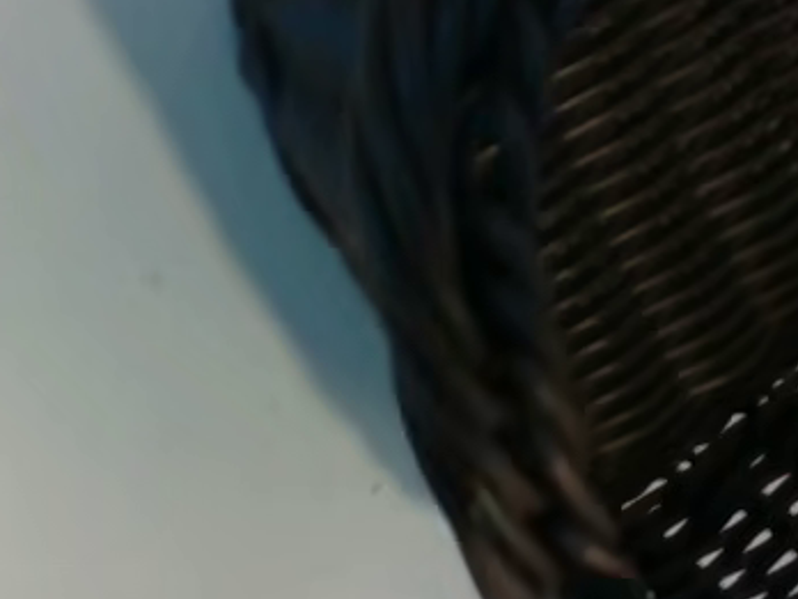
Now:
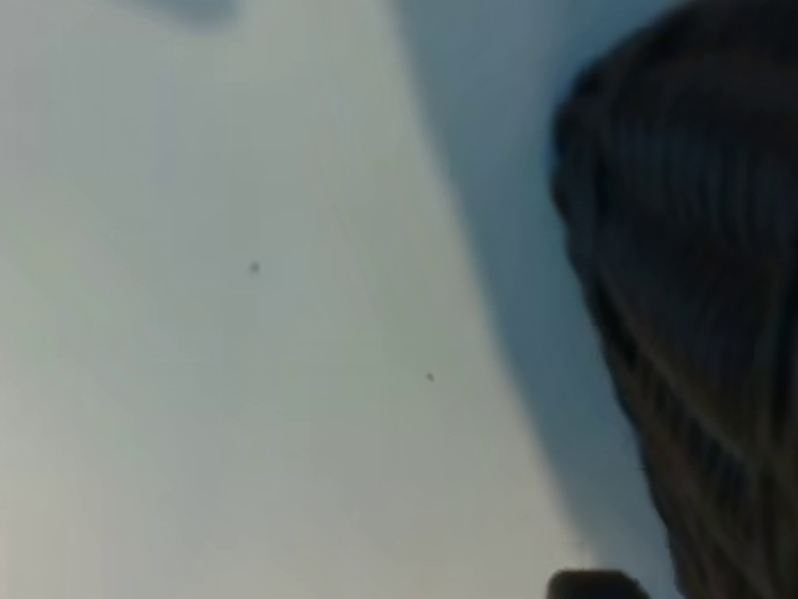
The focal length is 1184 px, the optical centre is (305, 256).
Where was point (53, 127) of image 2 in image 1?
out of view
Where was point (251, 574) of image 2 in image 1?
[45, 457]
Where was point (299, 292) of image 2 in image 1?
[35, 170]
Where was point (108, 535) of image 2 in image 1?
out of view
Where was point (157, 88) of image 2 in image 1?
out of view
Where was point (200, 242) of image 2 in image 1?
out of view
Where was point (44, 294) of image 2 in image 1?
out of view
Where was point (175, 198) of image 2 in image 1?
out of view
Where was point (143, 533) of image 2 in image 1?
out of view
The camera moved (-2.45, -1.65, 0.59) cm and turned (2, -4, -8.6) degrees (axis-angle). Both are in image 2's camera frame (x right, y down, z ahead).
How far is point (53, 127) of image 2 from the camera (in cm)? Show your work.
Match in image 1: out of view, so can't triangulate
Estimated depth ≈ 15.6 cm
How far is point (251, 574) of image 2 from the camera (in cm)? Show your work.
Match in image 1: (45, 457)
Lens distortion: small
Corrected for the turn = (45, 457) rotated by (-2, 4, 8.6) degrees = (99, 462)
Parallax in x = 99 - 251 = -152 px
Pixels from centre = 99 - 305 = -206 px
Depth = (focal length · move right - pixels from centre · move ahead) / parallax = (1184 · (-2.45) - (-206) · 0.59) / (-152) = (-2900.8 - (-121.54)) / (-152) = -2779.26 / (-152) = 18.3 cm
